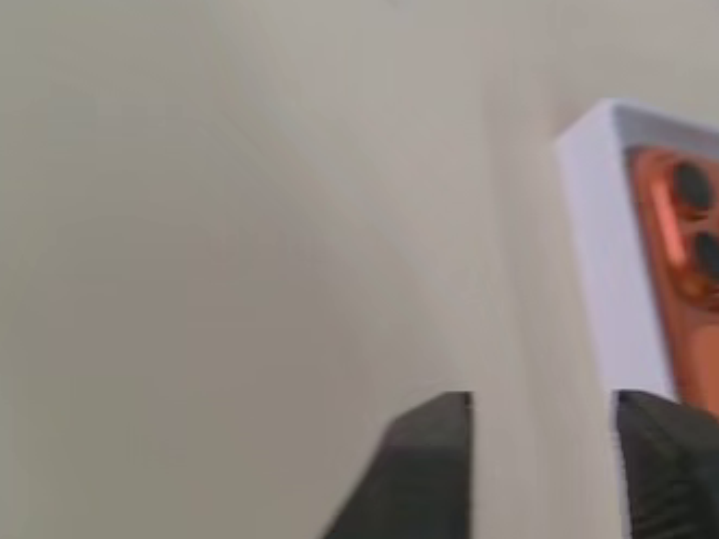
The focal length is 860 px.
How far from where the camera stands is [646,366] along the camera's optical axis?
190mm

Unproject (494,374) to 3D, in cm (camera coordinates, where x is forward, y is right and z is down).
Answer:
(19.1, 3.0, 2.4)

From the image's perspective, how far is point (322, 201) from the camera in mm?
190

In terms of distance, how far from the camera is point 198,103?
186 millimetres

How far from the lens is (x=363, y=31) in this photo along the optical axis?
0.22 meters

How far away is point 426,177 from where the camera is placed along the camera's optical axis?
20.7 centimetres

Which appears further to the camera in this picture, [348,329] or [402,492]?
[348,329]

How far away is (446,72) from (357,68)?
2.7 centimetres

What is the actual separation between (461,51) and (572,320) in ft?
0.26

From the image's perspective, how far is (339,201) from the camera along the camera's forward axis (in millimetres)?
192

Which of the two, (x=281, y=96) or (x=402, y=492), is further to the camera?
(x=281, y=96)

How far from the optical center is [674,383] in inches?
7.23

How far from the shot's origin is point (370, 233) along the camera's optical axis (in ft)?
0.63

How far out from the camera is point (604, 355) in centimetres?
20.3

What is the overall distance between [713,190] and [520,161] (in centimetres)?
5.1

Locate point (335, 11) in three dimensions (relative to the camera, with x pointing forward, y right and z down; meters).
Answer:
(0.217, -0.005, -0.062)

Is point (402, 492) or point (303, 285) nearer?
point (402, 492)

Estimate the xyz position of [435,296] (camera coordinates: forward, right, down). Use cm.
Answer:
(19.3, 1.7, 0.6)

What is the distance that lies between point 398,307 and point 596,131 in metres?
0.08

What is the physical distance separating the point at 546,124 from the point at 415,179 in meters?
0.05

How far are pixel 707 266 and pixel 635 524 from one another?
131 mm
